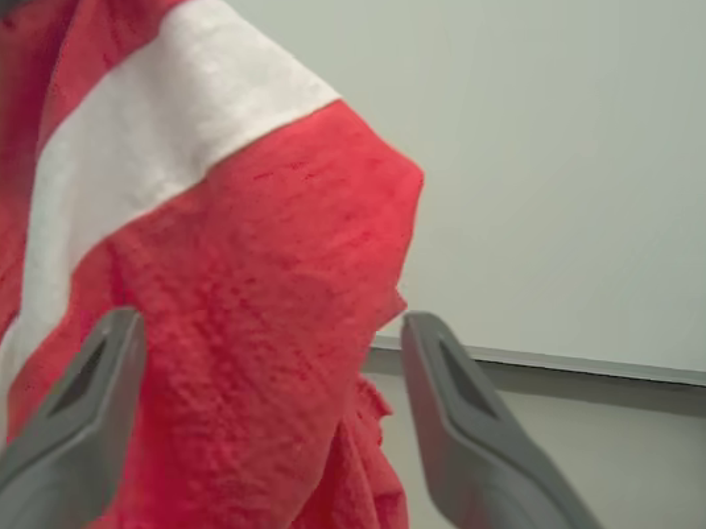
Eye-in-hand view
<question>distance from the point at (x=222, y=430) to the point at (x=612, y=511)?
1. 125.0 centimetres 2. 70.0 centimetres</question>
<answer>2.</answer>
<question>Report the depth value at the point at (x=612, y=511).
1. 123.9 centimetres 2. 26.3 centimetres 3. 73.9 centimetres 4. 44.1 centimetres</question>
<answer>3.</answer>
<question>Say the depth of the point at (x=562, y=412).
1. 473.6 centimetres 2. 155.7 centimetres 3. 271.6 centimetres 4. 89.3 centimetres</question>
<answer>4.</answer>
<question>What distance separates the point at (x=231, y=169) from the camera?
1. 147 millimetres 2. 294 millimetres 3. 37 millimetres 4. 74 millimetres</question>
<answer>1.</answer>
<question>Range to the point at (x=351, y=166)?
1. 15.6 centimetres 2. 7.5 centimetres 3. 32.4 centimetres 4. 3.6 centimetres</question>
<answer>1.</answer>
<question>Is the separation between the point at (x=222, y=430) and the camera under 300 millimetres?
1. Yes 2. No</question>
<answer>1.</answer>
